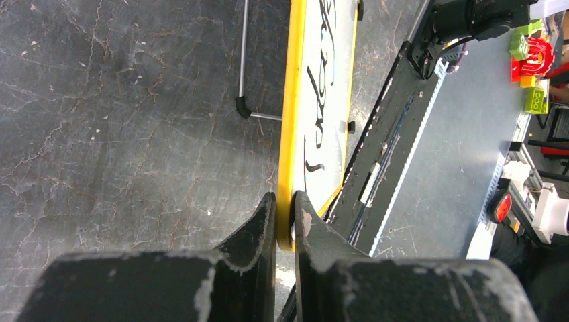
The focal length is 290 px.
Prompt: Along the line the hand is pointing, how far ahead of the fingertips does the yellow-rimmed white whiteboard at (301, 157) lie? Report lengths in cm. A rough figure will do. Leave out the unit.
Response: 1

